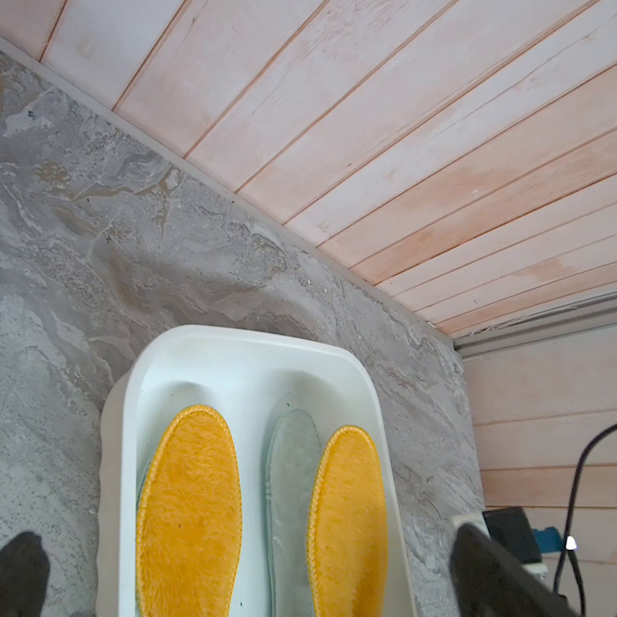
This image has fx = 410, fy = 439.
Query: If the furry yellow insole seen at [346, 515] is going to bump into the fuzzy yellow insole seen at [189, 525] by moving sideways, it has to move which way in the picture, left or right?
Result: left
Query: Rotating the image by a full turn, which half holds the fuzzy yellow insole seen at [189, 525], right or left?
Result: left
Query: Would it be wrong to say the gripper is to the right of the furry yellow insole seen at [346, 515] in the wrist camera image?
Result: yes
